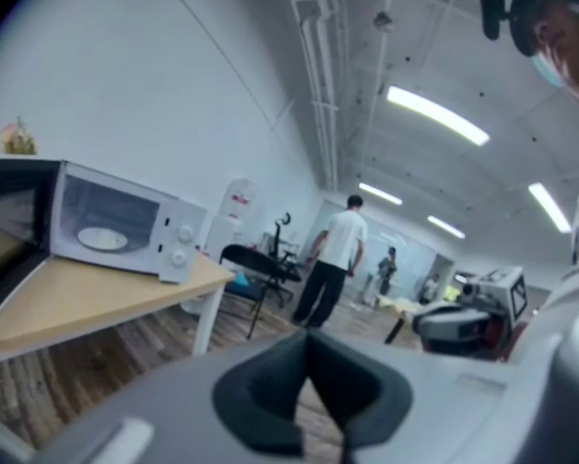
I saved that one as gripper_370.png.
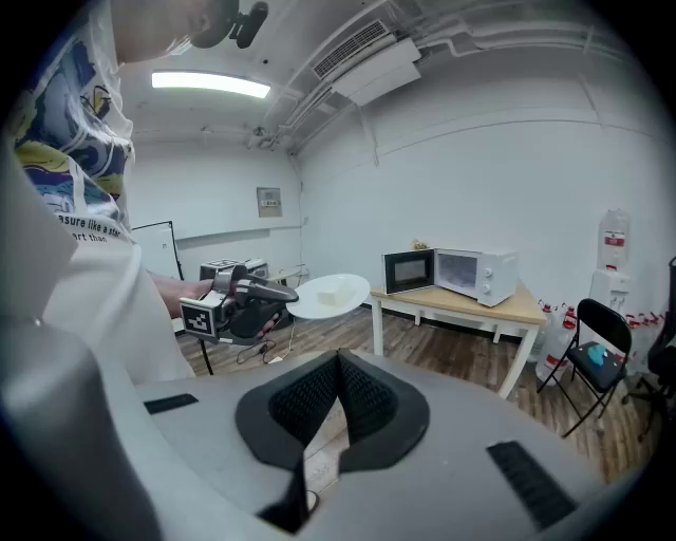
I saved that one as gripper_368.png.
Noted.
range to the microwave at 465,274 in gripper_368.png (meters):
0.7
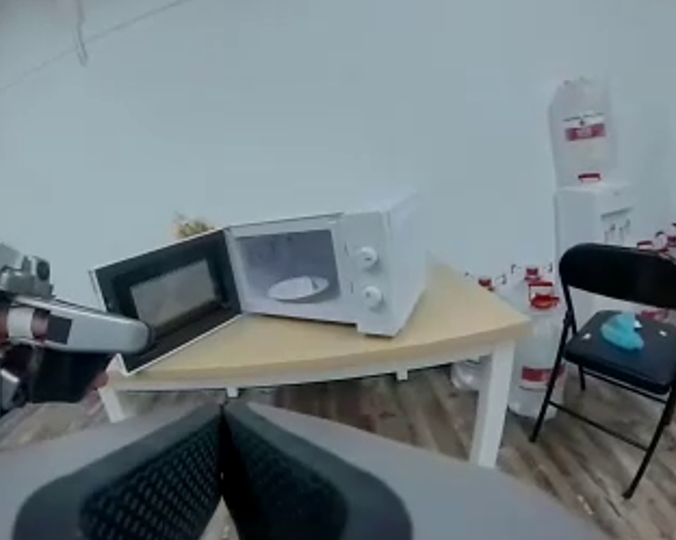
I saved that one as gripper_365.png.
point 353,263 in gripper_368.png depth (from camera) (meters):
2.4
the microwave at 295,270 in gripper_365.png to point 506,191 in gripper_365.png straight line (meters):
1.3
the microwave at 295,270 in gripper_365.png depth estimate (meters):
0.7
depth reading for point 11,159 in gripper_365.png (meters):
1.2
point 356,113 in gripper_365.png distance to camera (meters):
1.4
